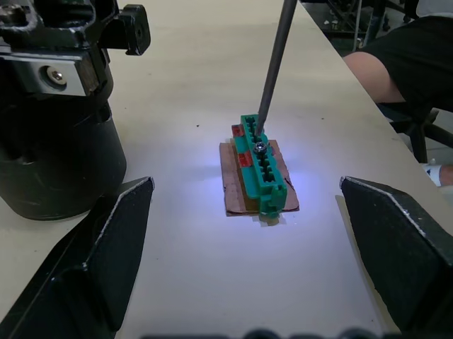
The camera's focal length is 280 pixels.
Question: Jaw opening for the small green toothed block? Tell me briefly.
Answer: 1.3 centimeters, roughly.

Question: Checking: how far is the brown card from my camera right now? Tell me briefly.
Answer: Roughly 10.6 centimeters.

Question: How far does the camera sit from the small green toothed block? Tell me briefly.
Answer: About 9.5 centimeters.

